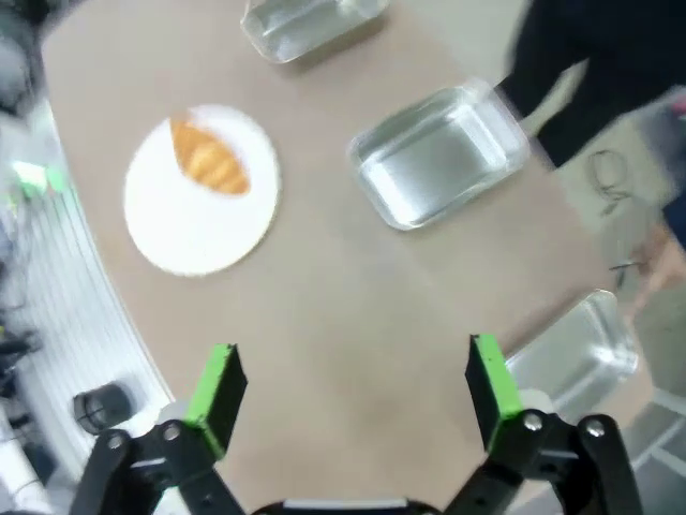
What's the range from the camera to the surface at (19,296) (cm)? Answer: approx. 65.8cm
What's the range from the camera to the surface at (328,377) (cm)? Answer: approx. 45.7cm
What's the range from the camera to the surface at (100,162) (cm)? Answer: approx. 50.7cm
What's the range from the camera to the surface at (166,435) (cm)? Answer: approx. 9.0cm
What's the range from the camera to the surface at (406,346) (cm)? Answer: approx. 45.2cm
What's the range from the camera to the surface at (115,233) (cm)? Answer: approx. 49.6cm
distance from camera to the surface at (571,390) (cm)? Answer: approx. 43.1cm
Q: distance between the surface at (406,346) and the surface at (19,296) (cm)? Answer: approx. 83.6cm
